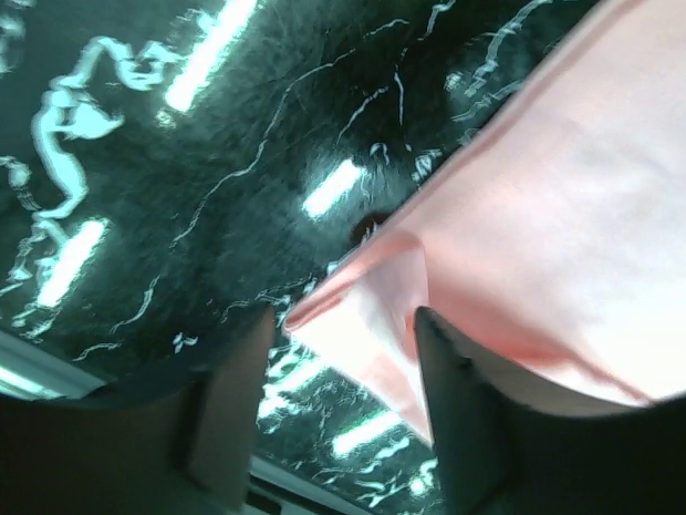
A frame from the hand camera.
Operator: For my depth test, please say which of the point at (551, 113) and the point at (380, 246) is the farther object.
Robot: the point at (380, 246)
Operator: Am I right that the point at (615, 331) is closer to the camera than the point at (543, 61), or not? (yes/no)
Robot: no
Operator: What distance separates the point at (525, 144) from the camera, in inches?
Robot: roughly 6.1 inches
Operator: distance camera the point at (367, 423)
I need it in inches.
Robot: roughly 10.4 inches
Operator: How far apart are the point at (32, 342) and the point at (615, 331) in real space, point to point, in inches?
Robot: roughly 12.1 inches
